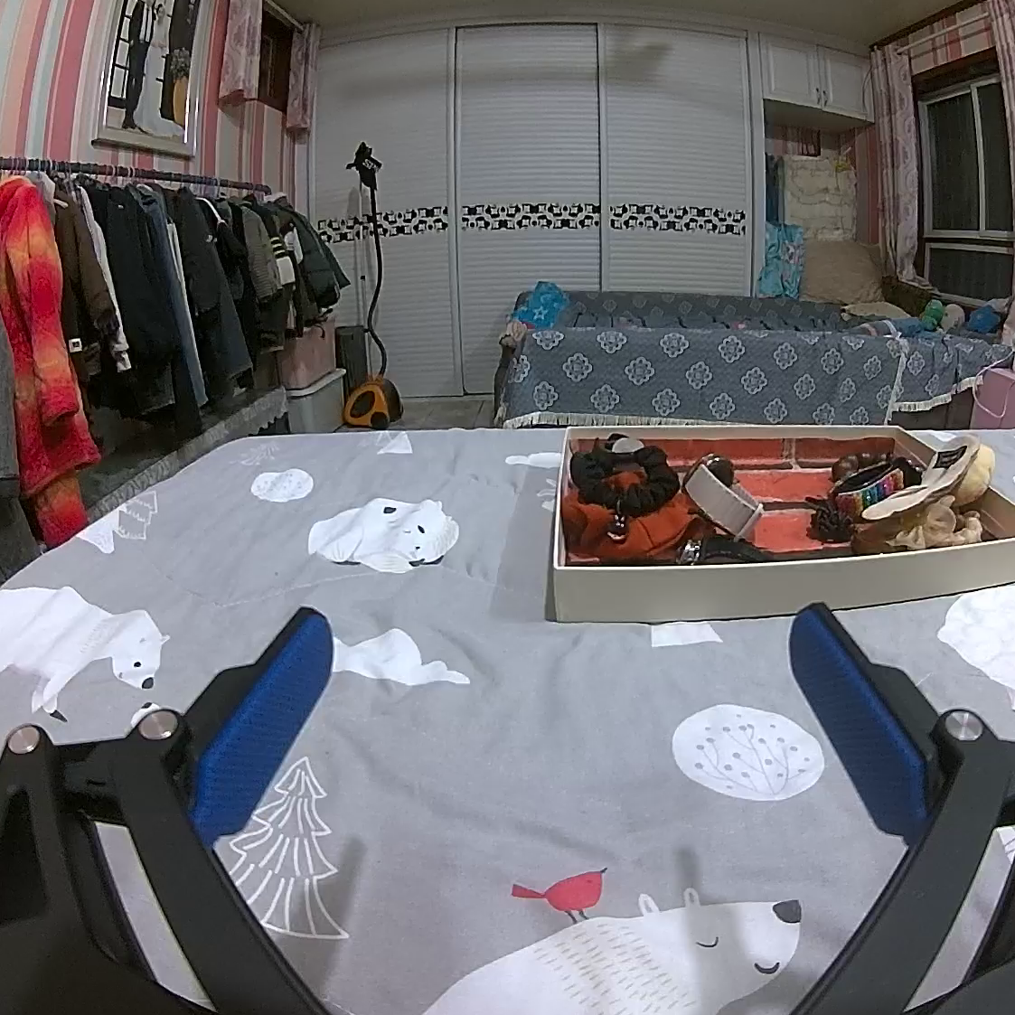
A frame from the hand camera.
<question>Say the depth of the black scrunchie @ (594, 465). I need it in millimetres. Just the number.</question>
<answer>352</answer>
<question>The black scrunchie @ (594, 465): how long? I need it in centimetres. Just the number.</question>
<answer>6.6</answer>
